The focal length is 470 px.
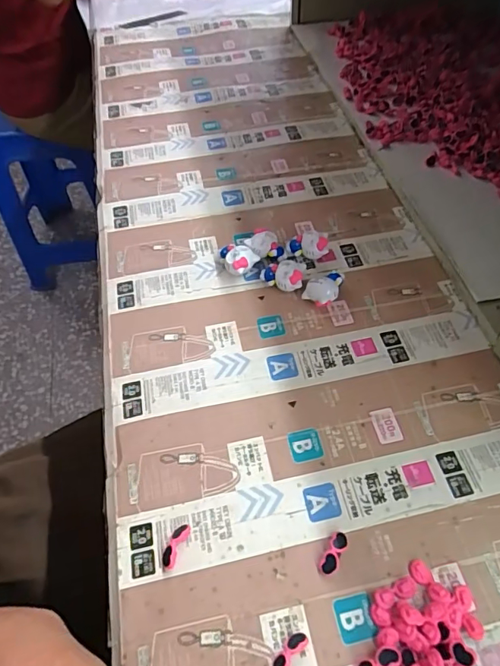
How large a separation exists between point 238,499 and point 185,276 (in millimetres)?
186

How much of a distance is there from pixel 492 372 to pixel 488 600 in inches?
5.75

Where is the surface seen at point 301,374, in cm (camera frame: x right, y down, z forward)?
(3.7, 2.9, 33.7)

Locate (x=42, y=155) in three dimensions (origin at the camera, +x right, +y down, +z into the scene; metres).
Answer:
(-0.474, -0.406, 1.074)

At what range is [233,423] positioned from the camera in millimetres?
316

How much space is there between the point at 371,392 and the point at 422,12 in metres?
0.592

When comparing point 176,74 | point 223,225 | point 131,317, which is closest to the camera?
point 131,317

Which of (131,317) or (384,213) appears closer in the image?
(131,317)

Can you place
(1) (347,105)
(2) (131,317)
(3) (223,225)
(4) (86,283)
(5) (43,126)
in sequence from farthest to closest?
(4) (86,283) → (5) (43,126) → (1) (347,105) → (3) (223,225) → (2) (131,317)

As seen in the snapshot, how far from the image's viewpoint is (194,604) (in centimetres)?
25.8

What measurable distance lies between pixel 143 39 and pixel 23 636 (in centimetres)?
73.2

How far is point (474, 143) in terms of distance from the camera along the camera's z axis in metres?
0.450

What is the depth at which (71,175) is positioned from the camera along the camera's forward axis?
4.763ft

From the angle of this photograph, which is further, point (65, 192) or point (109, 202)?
point (65, 192)

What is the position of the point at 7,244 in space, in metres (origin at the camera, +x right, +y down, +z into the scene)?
(-0.764, -0.279, 1.498)

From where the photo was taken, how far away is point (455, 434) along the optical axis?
308 mm

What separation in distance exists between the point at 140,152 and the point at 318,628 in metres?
0.458

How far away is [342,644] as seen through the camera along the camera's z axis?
24.6 cm

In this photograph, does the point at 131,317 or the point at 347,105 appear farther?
the point at 347,105

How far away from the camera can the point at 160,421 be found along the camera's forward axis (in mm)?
318

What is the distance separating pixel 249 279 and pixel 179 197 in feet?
0.403

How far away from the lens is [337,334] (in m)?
0.356

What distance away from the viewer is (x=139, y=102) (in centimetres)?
56.7
